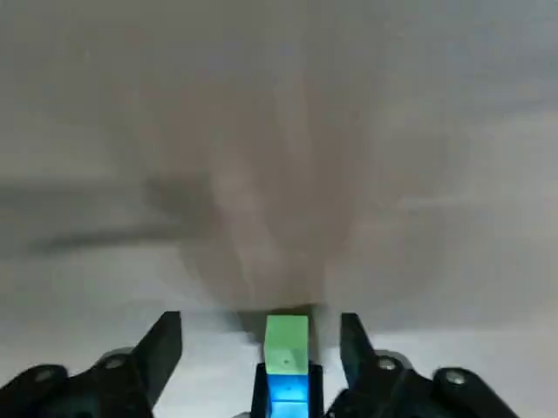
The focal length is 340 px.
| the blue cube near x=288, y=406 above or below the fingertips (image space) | below |
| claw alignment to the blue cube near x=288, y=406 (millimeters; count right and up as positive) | [12, -37] |
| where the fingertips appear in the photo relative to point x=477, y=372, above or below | above |
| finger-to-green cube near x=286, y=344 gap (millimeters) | 16 |
